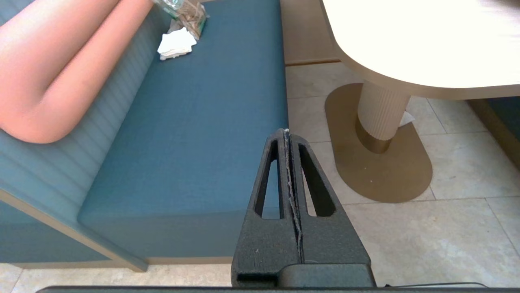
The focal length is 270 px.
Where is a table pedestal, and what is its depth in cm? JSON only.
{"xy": [383, 164], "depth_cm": 113.6}
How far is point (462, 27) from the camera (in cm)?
41.5
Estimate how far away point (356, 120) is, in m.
1.248
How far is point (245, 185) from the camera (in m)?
0.625
